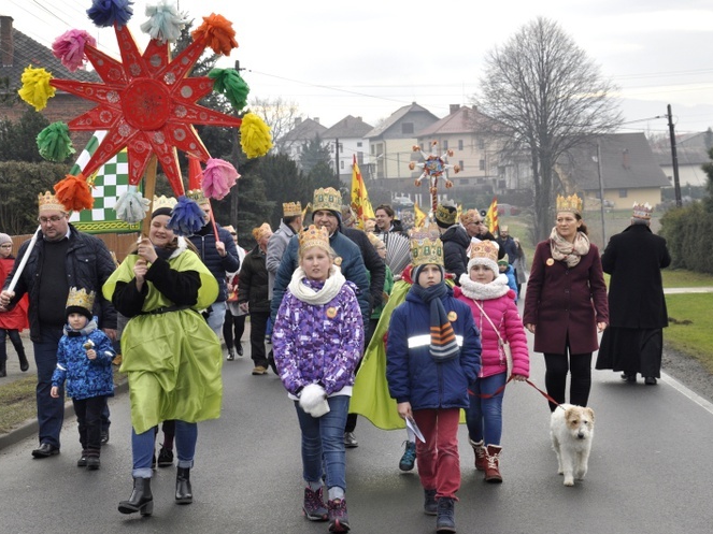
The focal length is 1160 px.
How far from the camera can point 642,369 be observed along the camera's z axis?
12.9 m

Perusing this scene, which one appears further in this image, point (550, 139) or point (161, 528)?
point (550, 139)

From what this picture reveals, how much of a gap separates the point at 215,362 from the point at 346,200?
207 ft

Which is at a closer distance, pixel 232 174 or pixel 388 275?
pixel 232 174

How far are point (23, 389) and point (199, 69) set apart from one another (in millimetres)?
19798

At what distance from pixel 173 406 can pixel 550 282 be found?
3332 millimetres

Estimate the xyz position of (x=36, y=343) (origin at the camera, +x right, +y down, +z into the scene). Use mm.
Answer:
(-2562, 610, 9280)

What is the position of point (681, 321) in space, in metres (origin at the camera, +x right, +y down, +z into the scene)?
(6.03, 1.02, 21.38)

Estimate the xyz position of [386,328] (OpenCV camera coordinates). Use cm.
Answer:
(21, 44, 825)

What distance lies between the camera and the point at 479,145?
258 feet

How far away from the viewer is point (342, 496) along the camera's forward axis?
22.3ft

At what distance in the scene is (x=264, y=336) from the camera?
14.9 metres

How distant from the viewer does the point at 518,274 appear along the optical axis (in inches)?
1231

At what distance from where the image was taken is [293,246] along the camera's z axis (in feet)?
28.7

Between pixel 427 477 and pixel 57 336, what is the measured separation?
3538 mm

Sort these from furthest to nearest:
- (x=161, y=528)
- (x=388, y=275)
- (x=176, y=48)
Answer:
(x=176, y=48)
(x=388, y=275)
(x=161, y=528)

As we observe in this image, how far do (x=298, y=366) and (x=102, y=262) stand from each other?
2924 millimetres

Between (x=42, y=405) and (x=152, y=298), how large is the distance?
234cm

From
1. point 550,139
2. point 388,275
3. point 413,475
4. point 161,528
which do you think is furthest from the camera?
point 550,139

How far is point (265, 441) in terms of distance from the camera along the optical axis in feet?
32.6

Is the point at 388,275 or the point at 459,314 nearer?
the point at 459,314

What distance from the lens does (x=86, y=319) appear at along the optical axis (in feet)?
29.3

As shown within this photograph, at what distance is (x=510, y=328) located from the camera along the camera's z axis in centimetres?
823
